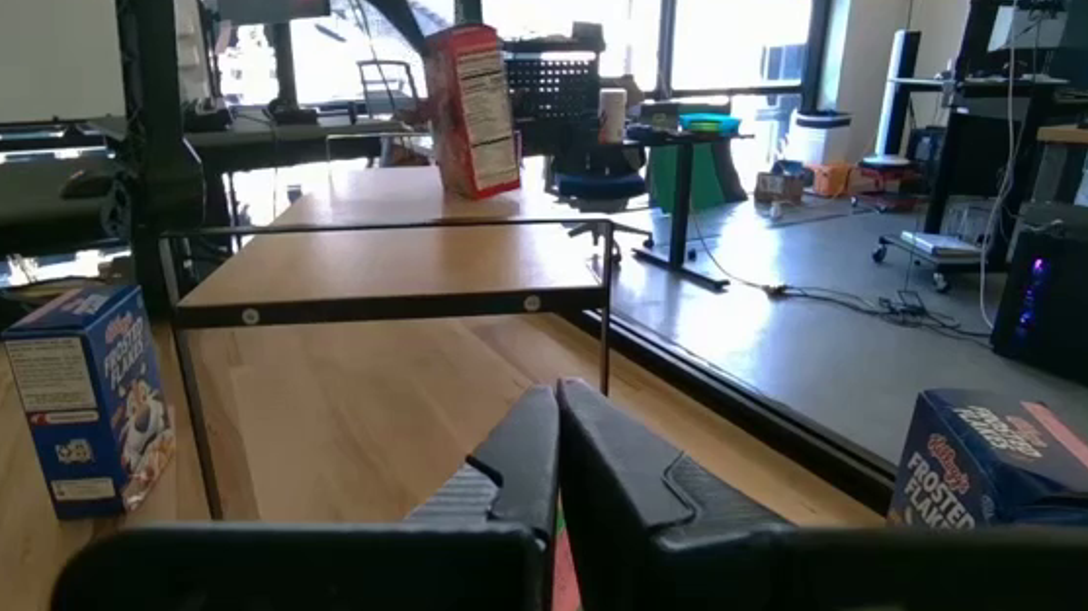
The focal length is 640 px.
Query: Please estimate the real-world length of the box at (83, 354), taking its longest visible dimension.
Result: I'd put the box at (83, 354) at 5.1 inches.
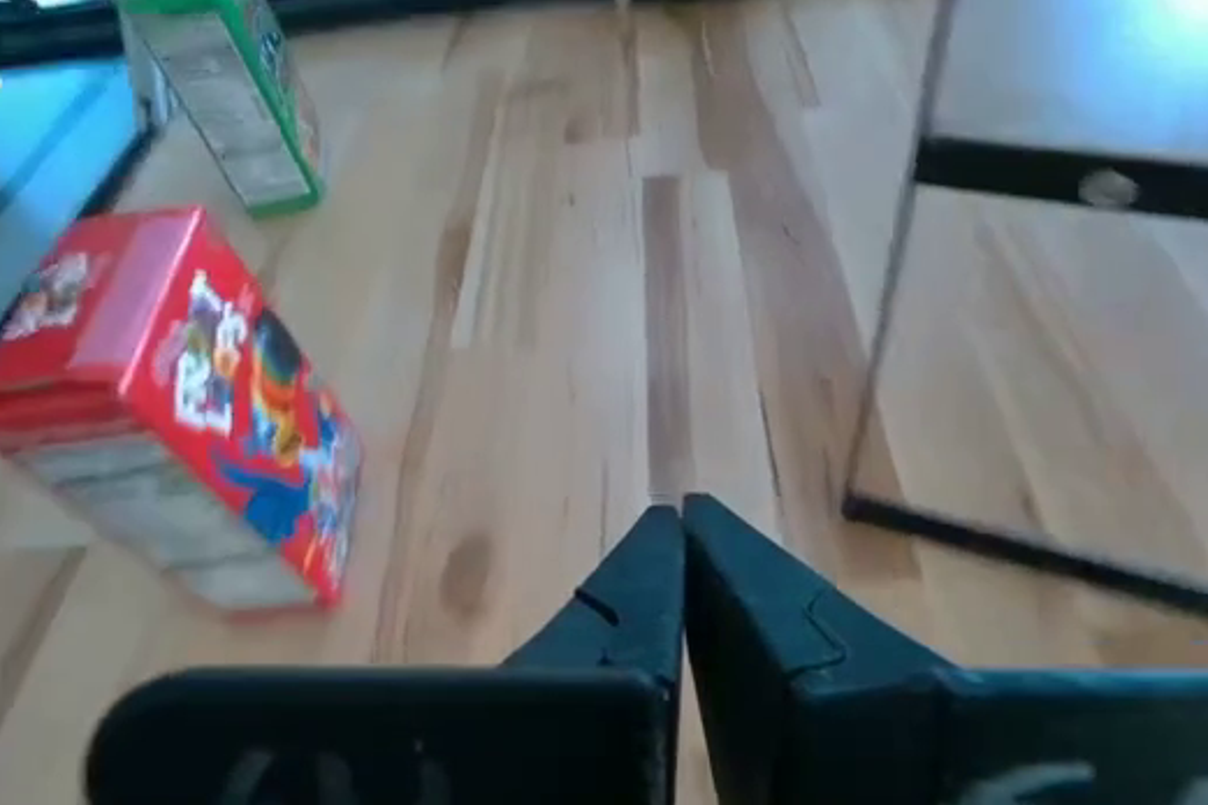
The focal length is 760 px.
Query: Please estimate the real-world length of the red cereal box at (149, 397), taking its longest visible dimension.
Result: I'd put the red cereal box at (149, 397) at 4.8 inches.
